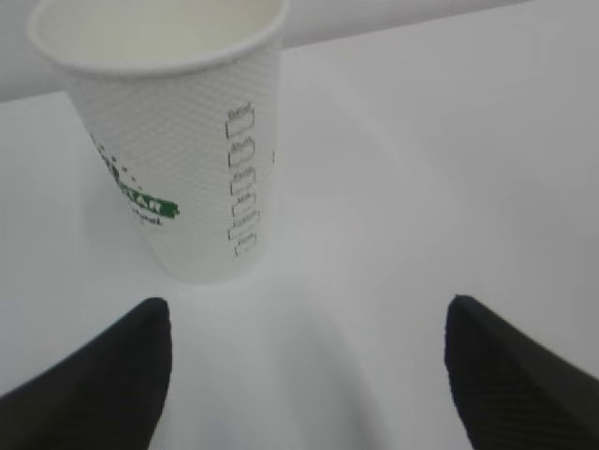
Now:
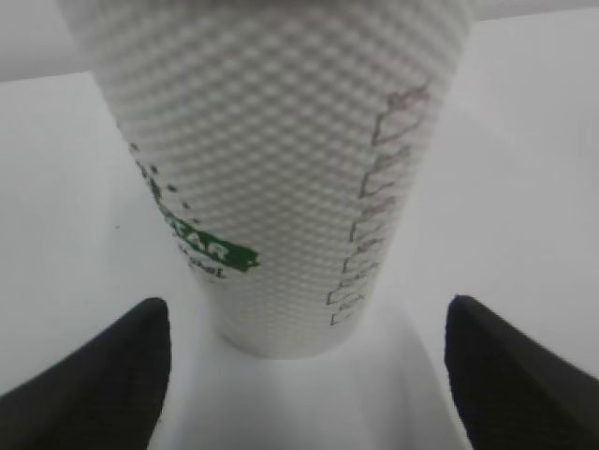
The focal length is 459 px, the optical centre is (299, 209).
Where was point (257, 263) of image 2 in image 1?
[179, 212]
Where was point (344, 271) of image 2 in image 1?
[234, 215]
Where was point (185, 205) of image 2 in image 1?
[133, 179]
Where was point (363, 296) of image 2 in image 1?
[254, 235]
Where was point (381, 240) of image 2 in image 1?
[253, 195]
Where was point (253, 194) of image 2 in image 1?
[168, 168]
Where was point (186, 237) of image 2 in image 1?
[136, 200]
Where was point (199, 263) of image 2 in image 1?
[146, 217]
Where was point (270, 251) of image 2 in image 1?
[185, 203]
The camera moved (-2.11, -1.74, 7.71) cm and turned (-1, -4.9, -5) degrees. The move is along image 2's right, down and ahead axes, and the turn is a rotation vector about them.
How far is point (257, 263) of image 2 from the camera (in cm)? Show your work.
Same point in image 1: (179, 212)
Lens distortion: small
With the camera's turn undone = (179, 212) rotated by (1, 4.9, 5) degrees = (221, 195)
Disparity in y = 195 − 263 = -68 px
Pixels from centre = 195 − 209 = -14 px
Depth = (focal length × move down − pixels from centre × move ahead) ÷ disparity = (459 × (-1.74) − (-14) × 7.71) ÷ (-68) = (-798.66 − (-107.94)) ÷ (-68) = -690.72 ÷ (-68) = 10.2 cm
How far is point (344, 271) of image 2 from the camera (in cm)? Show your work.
Same point in image 1: (234, 215)
Lens distortion: small
With the camera's turn undone = (234, 215) rotated by (1, 4.9, 5) degrees = (274, 203)
Disparity in x = 274 − 344 = -70 px
Pixels from centre = 274 − 299 = -25 px
Depth = (focal length × move right − pixels from centre × move ahead) ÷ disparity = (459 × (-2.11) − (-25) × 7.71) ÷ (-70) = (-968.49 − (-192.75)) ÷ (-70) = -775.74 ÷ (-70) = 11.1 cm
